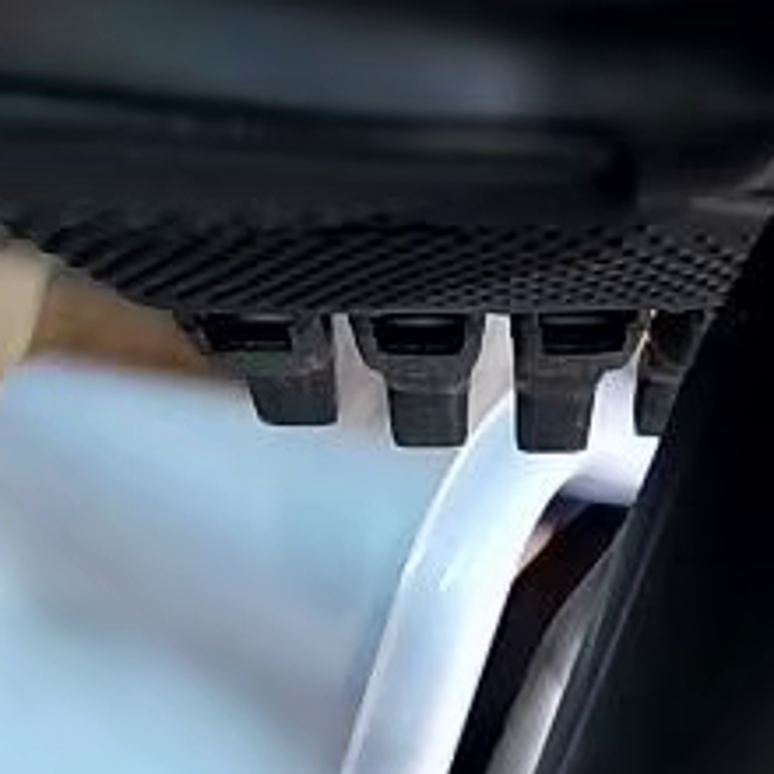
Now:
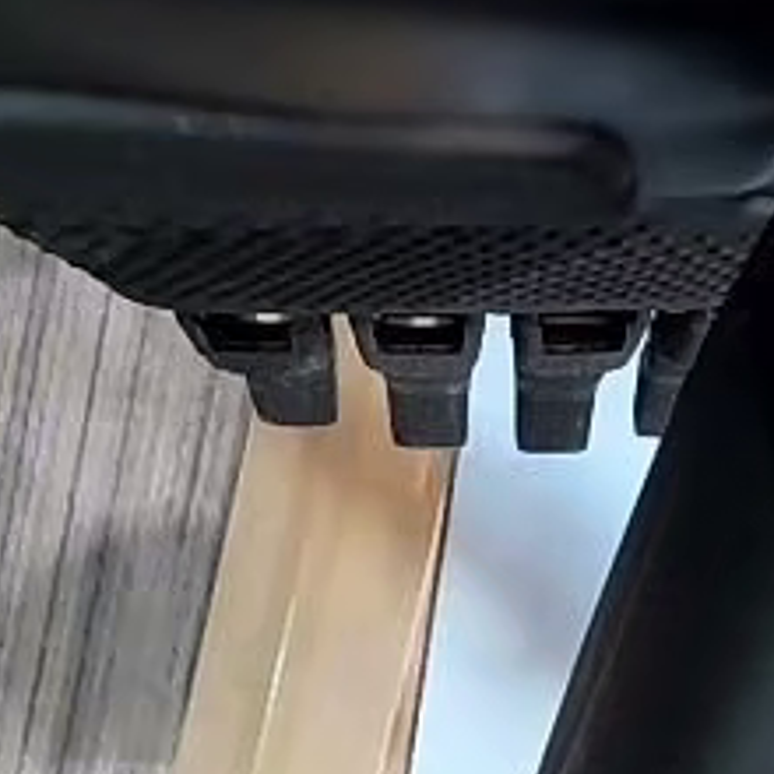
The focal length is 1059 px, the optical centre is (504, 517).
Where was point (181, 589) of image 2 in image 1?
out of view
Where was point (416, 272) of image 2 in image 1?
on the gripper
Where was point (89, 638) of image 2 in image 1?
out of view
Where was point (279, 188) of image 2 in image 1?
on the gripper
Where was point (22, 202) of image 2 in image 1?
on the gripper
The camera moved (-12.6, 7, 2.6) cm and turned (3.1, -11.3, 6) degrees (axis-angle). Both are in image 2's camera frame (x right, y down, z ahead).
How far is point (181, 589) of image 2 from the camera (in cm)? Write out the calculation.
In image 1: out of view, so can't triangulate
Depth by eye ~ 61.2 cm
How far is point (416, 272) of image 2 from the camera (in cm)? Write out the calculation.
In image 1: it moves with the camera, so can't triangulate
Depth by eye ~ 9.6 cm
